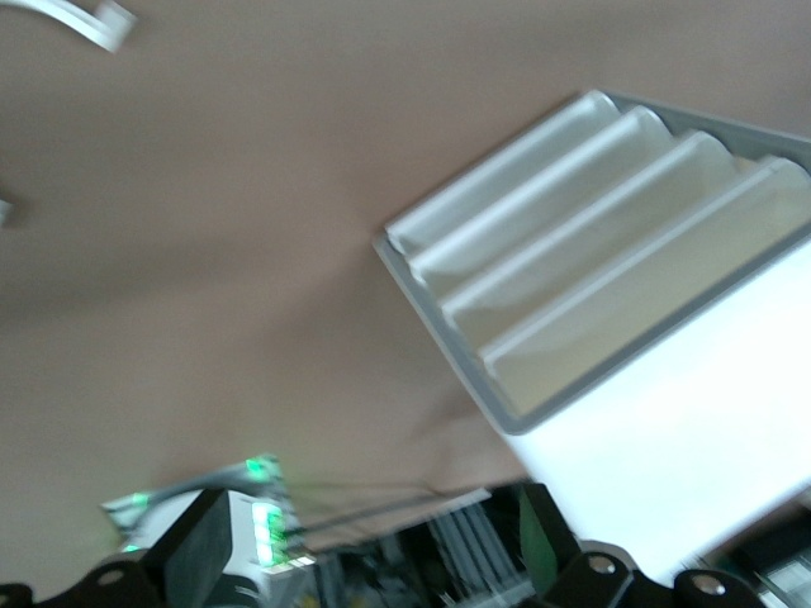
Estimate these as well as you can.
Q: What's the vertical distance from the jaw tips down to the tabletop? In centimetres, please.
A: 34.3 cm
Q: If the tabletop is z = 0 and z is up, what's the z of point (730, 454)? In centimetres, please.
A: 29.1 cm
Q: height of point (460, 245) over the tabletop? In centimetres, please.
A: 8.1 cm
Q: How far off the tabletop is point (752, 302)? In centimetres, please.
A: 28.6 cm
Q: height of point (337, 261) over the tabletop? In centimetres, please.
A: 0.0 cm
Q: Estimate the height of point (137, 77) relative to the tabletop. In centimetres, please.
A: 0.0 cm
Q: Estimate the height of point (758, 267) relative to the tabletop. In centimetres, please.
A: 28.1 cm
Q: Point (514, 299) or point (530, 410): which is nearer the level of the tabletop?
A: point (514, 299)
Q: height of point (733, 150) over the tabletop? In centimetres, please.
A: 17.8 cm
